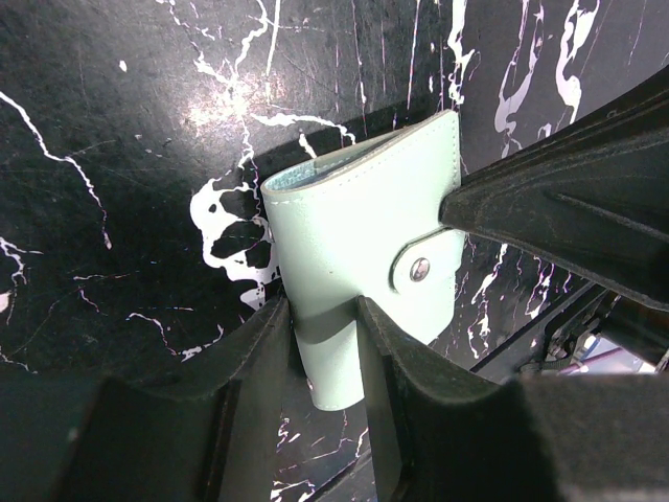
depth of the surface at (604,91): 21.0cm
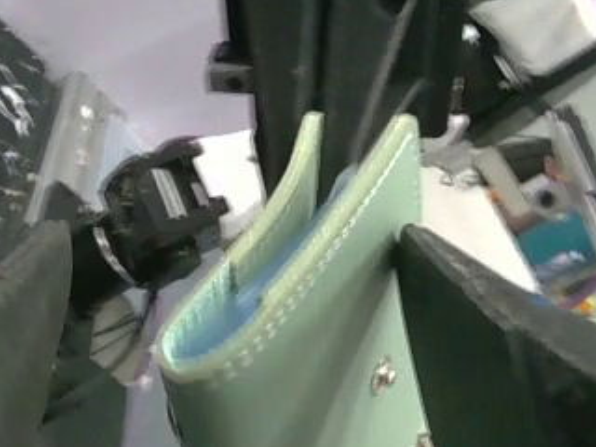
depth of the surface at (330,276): 12.2cm
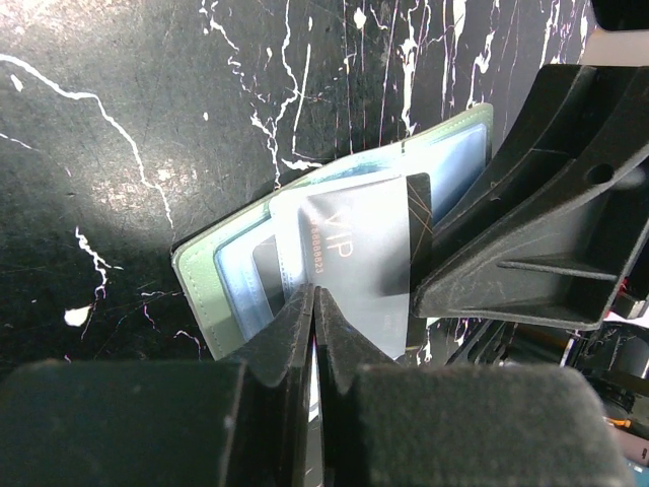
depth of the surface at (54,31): 8.2cm
